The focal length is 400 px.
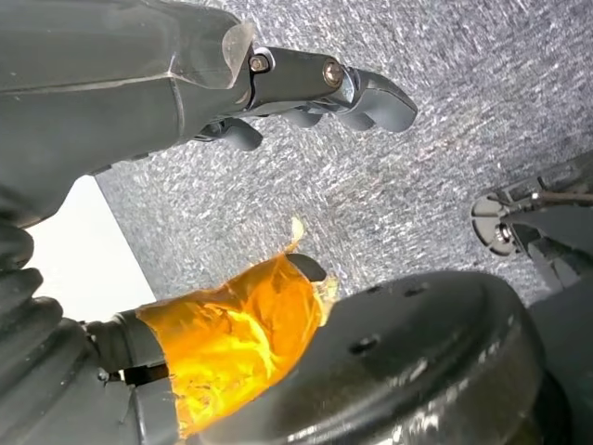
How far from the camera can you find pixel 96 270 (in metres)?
1.491

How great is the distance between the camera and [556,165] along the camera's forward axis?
55.2 cm

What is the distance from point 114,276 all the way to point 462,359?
160.4cm

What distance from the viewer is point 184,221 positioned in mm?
1251

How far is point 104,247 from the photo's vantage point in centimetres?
152.9

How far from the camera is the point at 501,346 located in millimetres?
93

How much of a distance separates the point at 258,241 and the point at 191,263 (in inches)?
13.60

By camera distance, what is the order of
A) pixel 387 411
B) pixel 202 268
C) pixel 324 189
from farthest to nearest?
pixel 202 268 > pixel 324 189 > pixel 387 411

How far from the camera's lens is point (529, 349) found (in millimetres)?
99

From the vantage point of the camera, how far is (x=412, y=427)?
8.1 centimetres

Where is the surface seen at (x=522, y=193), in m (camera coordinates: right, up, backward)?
(0.335, 0.043, -0.579)

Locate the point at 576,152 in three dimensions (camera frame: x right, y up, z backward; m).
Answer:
(0.385, 0.096, -0.534)

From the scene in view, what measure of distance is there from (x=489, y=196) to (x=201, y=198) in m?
0.791

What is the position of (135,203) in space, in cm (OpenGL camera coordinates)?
(-56.2, 6.5, -141.8)

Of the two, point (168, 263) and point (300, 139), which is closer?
point (300, 139)

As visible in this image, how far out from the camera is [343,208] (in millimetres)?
830

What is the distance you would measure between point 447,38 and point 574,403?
61.3 cm

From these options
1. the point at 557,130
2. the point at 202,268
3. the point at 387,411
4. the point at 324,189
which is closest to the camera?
the point at 387,411

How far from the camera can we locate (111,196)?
1.502 metres

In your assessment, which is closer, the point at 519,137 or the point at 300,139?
the point at 519,137

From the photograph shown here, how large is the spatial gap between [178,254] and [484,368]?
130.7 centimetres

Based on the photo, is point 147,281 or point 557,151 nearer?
point 557,151

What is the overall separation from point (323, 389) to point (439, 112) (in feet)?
2.085
